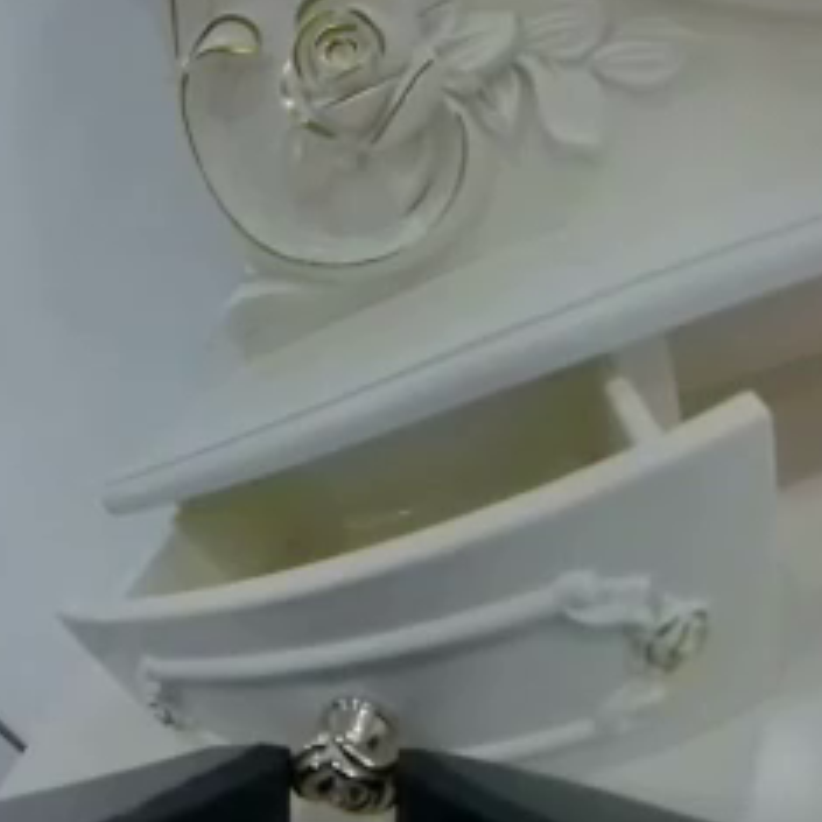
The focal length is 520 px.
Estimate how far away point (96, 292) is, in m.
0.308
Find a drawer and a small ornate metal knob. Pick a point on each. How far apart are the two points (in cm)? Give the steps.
Drawer: at (540, 578), depth ≈ 7.5 cm
Small ornate metal knob: at (348, 764), depth ≈ 8.7 cm
Gap in the image plane ≈ 4.5 cm
Depth gap = 8.7 - 7.5 = 1.2 cm
Straight-line distance = sqrt(gap in the image plane^2 + depth gap^2) = sqrt(4.5^2 + 1.2^2) = 4.7 cm
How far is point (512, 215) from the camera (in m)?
0.203
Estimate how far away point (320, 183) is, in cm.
21.4
